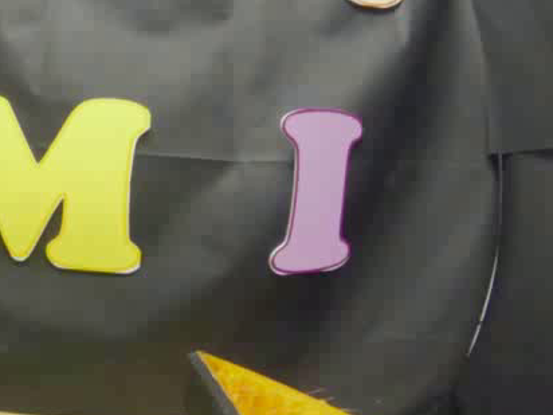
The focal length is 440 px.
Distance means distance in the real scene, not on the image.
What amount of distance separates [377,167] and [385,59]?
242 millimetres

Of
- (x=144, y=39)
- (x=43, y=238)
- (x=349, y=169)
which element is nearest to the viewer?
(x=43, y=238)

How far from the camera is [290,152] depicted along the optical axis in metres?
0.729

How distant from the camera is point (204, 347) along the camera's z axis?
2.311 feet

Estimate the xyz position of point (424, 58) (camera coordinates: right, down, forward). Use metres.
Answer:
(0.351, -0.331, 0.843)

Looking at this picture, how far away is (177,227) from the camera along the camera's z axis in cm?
66.3

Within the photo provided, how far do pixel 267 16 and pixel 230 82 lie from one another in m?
0.189

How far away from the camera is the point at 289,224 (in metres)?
0.726

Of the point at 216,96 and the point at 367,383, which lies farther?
the point at 367,383

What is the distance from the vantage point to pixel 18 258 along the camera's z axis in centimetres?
56.7

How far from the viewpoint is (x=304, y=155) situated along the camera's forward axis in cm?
73.4

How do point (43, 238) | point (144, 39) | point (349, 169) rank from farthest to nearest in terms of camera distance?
point (349, 169) > point (144, 39) > point (43, 238)

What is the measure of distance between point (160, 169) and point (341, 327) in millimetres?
476

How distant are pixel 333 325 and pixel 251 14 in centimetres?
67.4

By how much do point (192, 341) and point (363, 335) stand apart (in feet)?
1.102

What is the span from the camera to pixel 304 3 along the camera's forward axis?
79.2 cm

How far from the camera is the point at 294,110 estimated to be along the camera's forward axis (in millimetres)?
744

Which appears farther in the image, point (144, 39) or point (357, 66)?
point (357, 66)

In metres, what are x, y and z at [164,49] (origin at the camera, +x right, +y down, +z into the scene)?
(-0.179, -0.312, 0.684)

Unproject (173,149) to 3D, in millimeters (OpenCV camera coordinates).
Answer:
(-162, -104, 663)

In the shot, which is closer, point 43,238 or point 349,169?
point 43,238

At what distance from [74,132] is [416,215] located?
2.133 ft

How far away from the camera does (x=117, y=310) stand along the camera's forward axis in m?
0.629
